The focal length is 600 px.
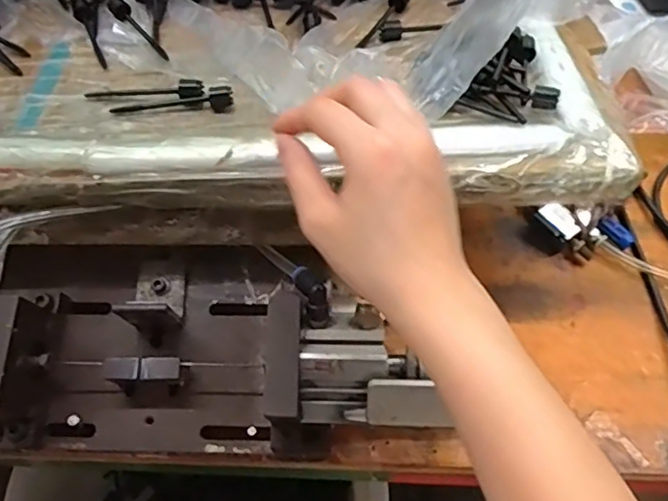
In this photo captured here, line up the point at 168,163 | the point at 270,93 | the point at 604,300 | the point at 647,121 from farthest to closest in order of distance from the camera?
the point at 647,121 → the point at 604,300 → the point at 270,93 → the point at 168,163

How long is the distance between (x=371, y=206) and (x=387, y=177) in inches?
0.57

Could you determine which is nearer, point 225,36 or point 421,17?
point 225,36

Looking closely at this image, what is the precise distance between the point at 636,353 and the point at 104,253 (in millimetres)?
410

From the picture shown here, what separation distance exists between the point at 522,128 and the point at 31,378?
35.5 centimetres

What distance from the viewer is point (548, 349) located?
0.463 metres

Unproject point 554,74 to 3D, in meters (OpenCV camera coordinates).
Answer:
(0.151, -0.121, 0.417)

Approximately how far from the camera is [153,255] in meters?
0.444

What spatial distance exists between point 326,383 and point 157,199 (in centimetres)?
16.0

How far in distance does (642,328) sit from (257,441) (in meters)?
0.304

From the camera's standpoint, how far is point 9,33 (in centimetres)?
47.2

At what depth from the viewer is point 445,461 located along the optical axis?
1.360 ft

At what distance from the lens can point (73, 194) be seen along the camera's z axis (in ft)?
1.233

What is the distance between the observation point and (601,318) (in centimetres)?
47.8

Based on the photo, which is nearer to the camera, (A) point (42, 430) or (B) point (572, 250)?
(A) point (42, 430)

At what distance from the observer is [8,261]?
1.479 feet

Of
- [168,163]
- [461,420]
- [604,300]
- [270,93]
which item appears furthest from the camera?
[604,300]

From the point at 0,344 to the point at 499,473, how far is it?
28.9cm

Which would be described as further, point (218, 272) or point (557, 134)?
point (218, 272)

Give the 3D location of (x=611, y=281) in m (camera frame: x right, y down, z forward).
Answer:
(0.224, 0.024, 0.498)

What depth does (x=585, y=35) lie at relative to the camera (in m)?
0.508

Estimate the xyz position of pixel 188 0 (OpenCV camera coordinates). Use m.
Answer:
(-0.122, -0.209, 0.487)

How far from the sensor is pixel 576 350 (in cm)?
46.3
